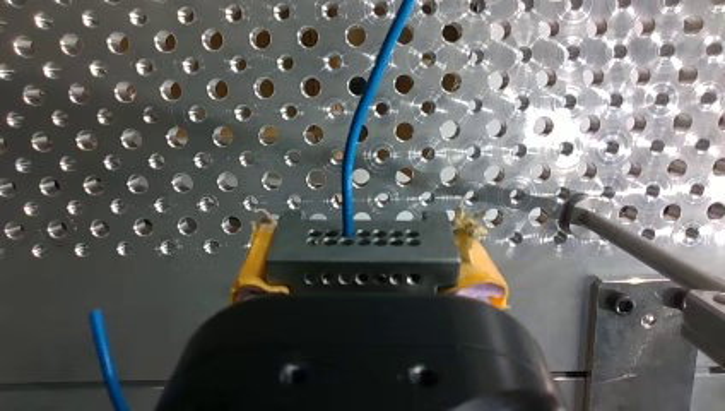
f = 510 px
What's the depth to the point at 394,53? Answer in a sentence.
It's about 21.7 cm away.
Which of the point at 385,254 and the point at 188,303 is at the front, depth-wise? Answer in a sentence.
That would be the point at 385,254.
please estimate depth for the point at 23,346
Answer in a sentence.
That's 25.1 cm.
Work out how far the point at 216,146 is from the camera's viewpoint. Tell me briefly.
22.7 cm from the camera.
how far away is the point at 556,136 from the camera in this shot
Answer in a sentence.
Its depth is about 22.5 cm.
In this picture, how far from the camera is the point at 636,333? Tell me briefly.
About 24.0 cm.
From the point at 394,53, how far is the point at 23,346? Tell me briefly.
About 22.6 cm.
